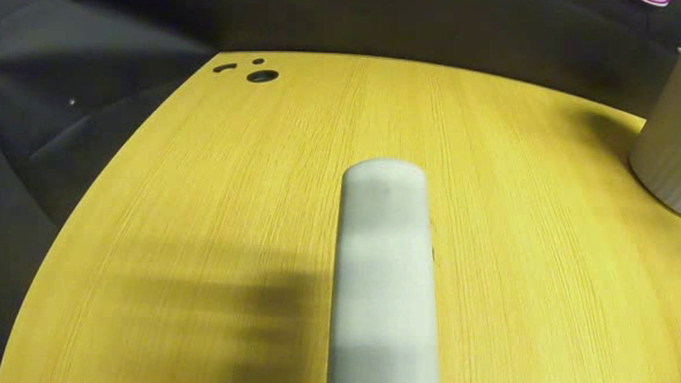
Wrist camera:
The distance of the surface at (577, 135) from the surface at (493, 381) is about four hundred seventy-nine millimetres.
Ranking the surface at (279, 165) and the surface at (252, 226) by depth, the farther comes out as the surface at (279, 165).
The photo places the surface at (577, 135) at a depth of five hundred nine millimetres.
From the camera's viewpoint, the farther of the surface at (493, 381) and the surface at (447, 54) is the surface at (447, 54).
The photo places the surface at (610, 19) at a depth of four hundred forty-eight millimetres.
